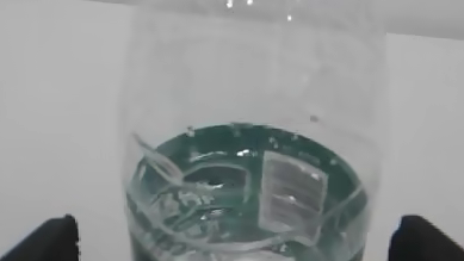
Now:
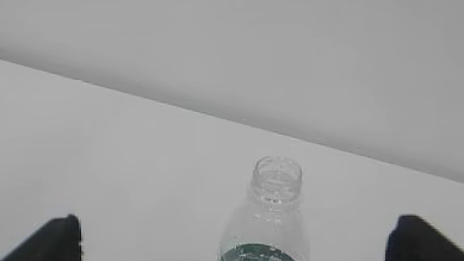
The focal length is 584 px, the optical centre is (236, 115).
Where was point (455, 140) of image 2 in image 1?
out of view
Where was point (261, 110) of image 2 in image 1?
out of view
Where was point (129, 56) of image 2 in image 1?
out of view
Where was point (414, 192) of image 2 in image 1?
out of view
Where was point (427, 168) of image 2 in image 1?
out of view
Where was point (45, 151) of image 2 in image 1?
out of view
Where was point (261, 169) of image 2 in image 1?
out of view
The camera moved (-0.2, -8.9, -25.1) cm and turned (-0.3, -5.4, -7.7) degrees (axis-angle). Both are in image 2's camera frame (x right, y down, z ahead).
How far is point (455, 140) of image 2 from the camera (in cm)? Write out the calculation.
Same point in image 1: out of view, so can't triangulate
Estimated depth: about 62.0 cm
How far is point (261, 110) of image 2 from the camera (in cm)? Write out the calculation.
Same point in image 1: out of view, so can't triangulate
Estimated depth: about 67.8 cm
